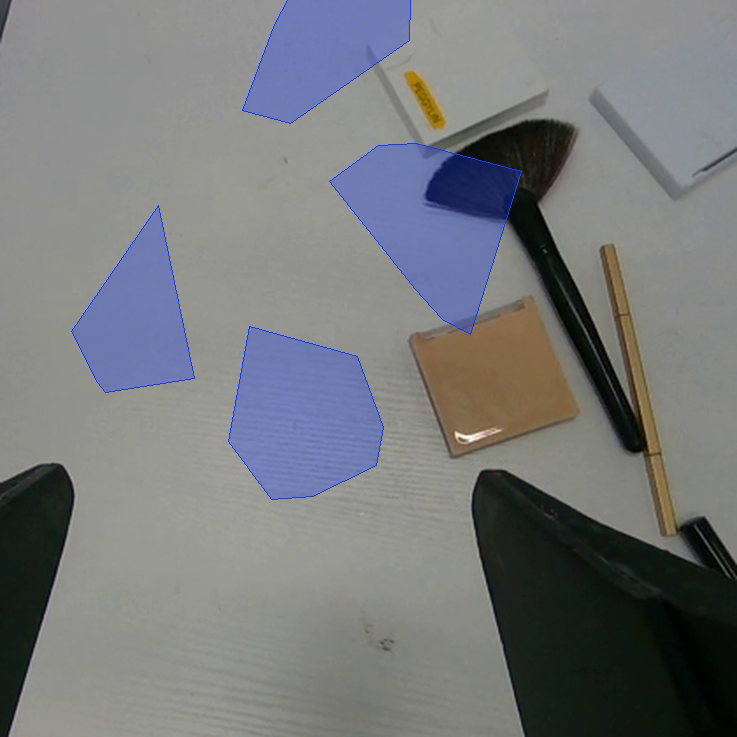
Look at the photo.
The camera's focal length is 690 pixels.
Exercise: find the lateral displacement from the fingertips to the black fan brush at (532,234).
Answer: right by 12.8 centimeters
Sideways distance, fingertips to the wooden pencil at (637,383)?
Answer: right by 17.6 centimeters
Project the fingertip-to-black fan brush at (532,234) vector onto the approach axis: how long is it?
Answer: 21.4 centimeters
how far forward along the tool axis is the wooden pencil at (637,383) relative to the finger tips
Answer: 14.4 centimeters
